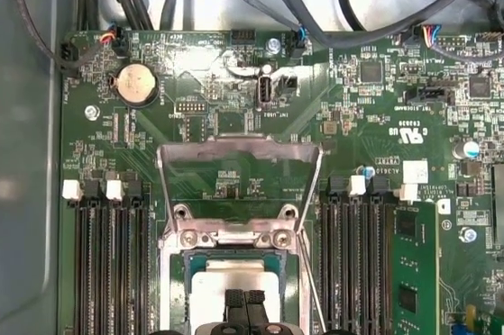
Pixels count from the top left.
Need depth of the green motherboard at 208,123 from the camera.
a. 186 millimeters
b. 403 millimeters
a. 186 millimeters
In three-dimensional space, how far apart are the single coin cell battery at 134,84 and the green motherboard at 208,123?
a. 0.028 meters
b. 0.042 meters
b. 0.042 meters
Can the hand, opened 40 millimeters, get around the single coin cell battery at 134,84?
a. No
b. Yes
b. Yes
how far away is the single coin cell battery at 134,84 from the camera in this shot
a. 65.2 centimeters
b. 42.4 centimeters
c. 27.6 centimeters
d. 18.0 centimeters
d. 18.0 centimeters
